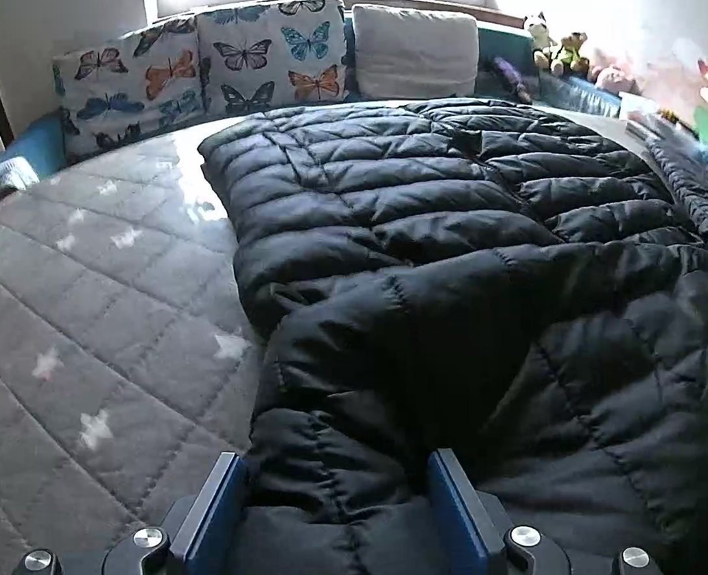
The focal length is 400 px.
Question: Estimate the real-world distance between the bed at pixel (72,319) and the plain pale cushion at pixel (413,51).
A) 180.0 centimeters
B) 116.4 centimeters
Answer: A)

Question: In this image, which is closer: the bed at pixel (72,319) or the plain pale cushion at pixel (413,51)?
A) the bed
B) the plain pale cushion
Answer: A)

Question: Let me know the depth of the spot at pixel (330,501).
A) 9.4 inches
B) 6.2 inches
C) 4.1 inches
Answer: C)

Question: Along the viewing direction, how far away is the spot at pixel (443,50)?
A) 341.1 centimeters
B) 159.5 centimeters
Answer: B)

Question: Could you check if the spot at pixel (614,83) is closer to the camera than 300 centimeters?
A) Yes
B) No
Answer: A)

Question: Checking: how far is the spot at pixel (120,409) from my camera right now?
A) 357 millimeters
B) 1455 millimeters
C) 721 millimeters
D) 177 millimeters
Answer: D)

